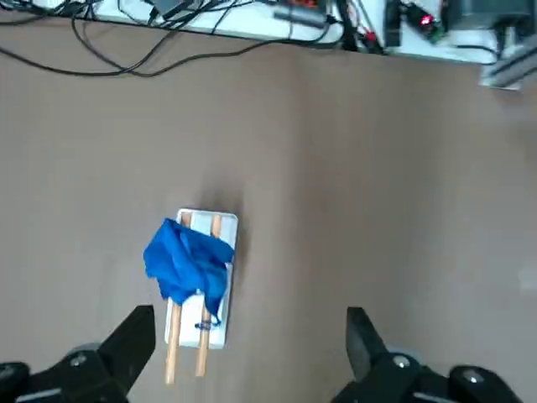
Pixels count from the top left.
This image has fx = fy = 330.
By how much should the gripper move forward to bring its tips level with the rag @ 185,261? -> 9.6 in
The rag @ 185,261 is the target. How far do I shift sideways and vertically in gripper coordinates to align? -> Left by 4.0 in, down by 2.0 in
